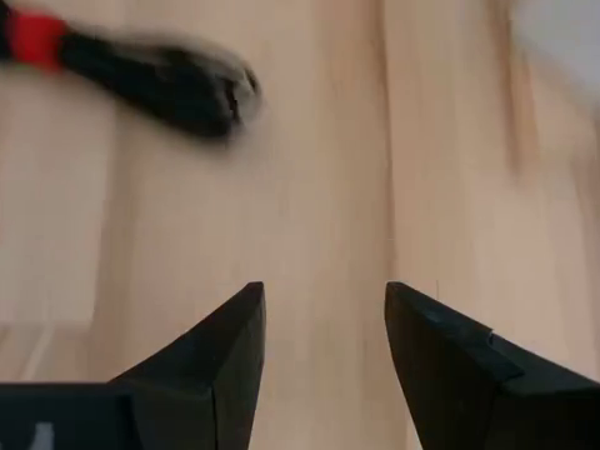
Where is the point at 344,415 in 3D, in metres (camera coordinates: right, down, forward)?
(0.019, 0.084, 0.177)

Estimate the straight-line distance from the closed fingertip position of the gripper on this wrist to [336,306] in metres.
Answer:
0.080

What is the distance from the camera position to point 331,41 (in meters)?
0.217

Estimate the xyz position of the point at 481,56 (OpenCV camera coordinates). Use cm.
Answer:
(10.5, -9.7, 23.6)

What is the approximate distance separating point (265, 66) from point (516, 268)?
16.6 cm

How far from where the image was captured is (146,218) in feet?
0.581

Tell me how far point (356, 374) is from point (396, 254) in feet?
0.195

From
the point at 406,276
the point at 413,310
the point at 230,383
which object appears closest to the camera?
the point at 230,383

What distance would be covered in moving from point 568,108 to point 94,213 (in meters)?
0.264

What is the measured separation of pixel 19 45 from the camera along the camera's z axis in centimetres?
17.2

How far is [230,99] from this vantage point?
187 millimetres

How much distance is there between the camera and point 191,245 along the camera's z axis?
0.179 metres

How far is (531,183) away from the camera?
0.224m

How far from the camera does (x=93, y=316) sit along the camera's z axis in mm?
164

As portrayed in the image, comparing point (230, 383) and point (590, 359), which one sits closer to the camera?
point (230, 383)

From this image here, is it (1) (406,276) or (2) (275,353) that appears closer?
(2) (275,353)

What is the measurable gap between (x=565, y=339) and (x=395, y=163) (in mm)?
126

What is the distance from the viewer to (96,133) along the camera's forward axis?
180 millimetres

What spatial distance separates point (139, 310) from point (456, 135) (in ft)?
0.596

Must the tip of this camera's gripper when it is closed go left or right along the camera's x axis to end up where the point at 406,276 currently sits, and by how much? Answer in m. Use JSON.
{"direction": "right", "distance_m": 0.044}

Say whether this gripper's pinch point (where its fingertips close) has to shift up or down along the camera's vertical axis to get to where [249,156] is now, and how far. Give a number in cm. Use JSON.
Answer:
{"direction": "up", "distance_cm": 5.2}

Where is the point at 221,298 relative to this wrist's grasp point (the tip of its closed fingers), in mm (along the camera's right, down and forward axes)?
(-42, 13, 67)

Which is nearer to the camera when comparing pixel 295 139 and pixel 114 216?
pixel 114 216

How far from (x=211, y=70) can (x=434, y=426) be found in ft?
0.549

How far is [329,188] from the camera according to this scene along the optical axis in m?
0.199

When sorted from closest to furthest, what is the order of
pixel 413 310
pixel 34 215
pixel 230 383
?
pixel 230 383, pixel 413 310, pixel 34 215

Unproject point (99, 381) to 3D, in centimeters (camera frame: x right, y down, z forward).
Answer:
(-8.1, 6.3, 16.0)
